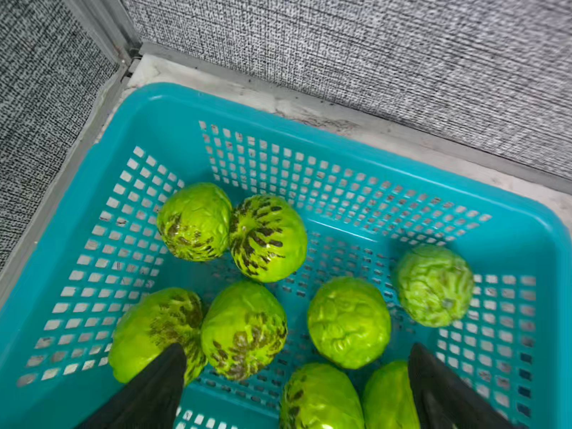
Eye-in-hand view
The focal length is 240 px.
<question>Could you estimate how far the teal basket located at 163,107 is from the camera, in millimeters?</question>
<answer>191 millimeters</answer>
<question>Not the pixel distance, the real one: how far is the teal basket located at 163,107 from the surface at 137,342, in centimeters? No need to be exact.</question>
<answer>16 centimeters</answer>
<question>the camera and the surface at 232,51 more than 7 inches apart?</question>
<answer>Yes</answer>
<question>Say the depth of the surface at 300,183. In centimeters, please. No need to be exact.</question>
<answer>23 centimeters</answer>
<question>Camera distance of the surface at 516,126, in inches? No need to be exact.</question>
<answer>11 inches</answer>
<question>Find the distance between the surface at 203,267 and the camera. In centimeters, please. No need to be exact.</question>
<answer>25 centimeters</answer>
